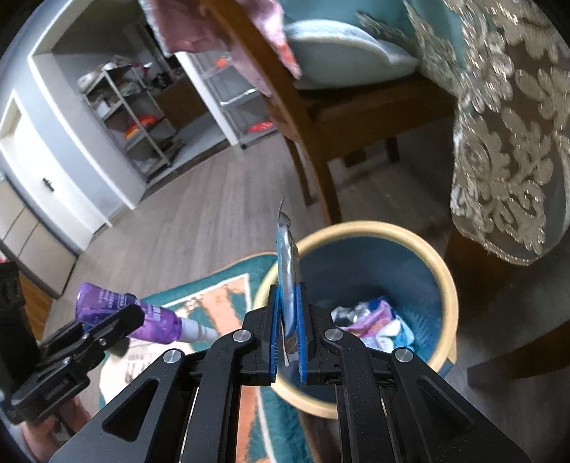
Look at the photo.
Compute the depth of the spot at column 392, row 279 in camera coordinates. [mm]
Approximately 352 mm.
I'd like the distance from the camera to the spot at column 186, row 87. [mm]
It's roughly 2559 mm from the lens.
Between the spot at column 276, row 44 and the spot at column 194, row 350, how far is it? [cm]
approx 45 cm
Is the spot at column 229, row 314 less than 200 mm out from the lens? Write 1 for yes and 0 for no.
0
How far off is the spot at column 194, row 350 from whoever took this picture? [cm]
32 cm from the camera.
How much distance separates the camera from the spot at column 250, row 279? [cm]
It's roughly 37 cm from the lens.
